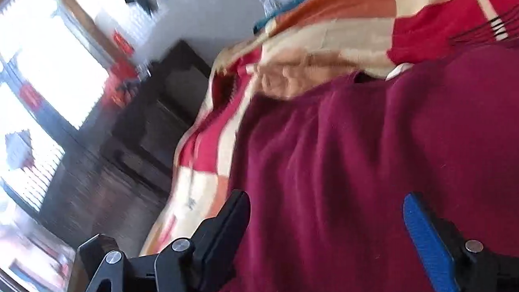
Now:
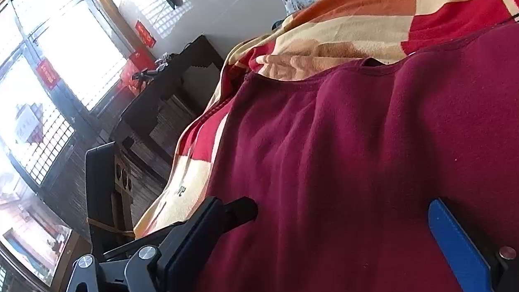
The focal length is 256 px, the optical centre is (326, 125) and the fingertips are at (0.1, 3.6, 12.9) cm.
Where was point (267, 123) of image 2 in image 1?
[273, 138]
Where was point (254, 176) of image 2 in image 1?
[266, 186]
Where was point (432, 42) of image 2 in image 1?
[416, 51]
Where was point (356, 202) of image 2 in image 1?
[366, 213]
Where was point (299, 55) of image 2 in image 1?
[290, 66]
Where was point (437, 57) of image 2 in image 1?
[423, 76]
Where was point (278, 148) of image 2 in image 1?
[288, 161]
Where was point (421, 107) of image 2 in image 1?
[413, 122]
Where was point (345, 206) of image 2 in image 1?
[357, 217]
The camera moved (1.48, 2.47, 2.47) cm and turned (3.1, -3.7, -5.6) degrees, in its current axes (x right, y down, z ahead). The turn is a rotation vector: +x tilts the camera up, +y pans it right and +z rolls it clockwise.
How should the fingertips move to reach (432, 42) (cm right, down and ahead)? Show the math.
Match in image 1: (416, 51)
Lens distortion: too large to triangulate
Estimated depth ≈ 23.0 cm
Right of the camera ≈ 10.6 cm
Down from the camera ≈ -8.3 cm
From the fingertips = (right, down, depth) - fingertips = (10.6, -8.3, 23.0) - (0.1, 3.6, 12.9) = (10.5, -11.9, 10.1) cm
Would closing now pinch that exact spot? no
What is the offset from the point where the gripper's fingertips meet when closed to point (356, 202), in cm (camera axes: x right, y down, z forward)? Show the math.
Match in image 1: (366, 213)
Lens distortion: too large to triangulate
Estimated depth ≈ 12.8 cm
Right of the camera ≈ 1.6 cm
Down from the camera ≈ 4.0 cm
From the fingertips = (right, down, depth) - fingertips = (1.6, 4.0, 12.8) - (0.1, 3.6, 12.9) = (1.5, 0.4, -0.1) cm
Would closing now pinch that exact spot? yes
